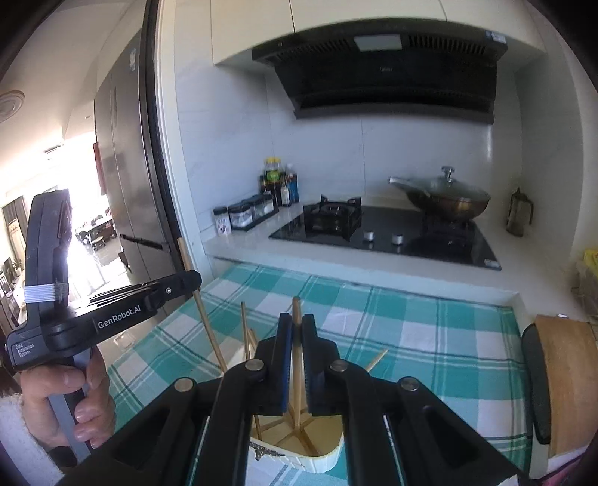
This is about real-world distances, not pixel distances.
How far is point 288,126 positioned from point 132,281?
1629 millimetres

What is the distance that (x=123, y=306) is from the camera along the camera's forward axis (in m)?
0.112

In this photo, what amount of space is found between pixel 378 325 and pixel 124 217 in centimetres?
136.4

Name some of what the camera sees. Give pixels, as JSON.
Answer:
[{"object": "holder", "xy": [325, 458]}]

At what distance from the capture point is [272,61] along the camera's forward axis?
638 mm

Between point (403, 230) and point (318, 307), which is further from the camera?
point (403, 230)

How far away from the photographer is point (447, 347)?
0.358 meters

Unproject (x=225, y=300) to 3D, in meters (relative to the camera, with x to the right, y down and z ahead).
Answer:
(-0.187, 0.111, 0.594)

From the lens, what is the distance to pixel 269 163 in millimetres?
1067

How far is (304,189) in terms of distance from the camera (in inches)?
45.59

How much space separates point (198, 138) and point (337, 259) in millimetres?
654

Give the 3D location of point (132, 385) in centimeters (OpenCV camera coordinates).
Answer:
(-34.3, 26.7, 33.8)

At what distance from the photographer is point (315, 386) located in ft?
0.239

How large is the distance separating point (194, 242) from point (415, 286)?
733 millimetres

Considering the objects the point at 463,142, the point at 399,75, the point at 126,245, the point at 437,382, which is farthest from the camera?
the point at 126,245

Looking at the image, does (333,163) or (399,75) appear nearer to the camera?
(399,75)

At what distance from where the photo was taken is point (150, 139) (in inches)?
23.88

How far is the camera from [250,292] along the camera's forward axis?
24.11 inches
